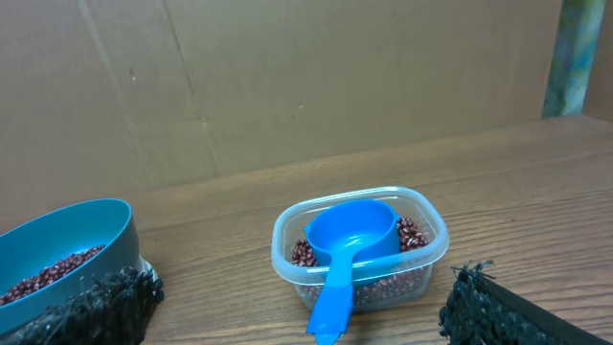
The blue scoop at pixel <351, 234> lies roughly 248 mm from the fingertips.
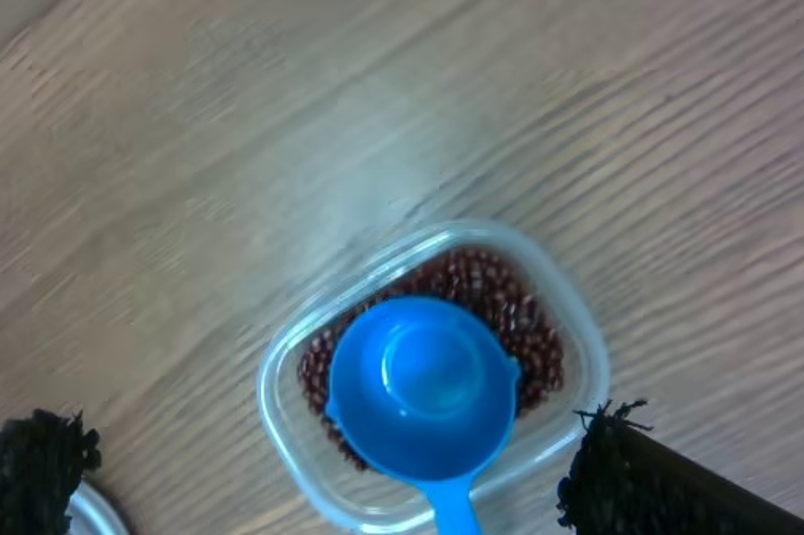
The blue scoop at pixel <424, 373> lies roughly 186 mm from the fingertips.
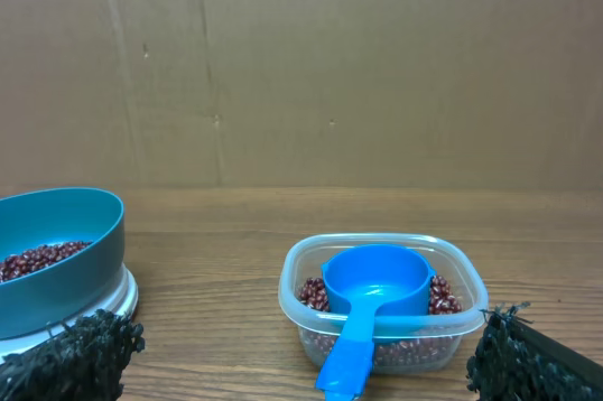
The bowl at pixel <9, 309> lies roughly 267 mm from the fingertips.
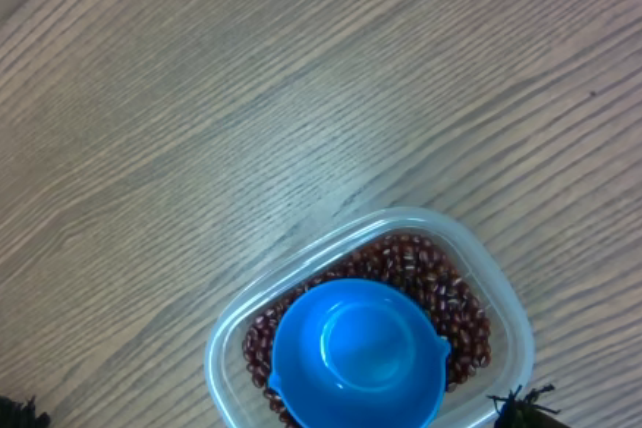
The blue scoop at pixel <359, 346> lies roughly 186 mm from the fingertips.
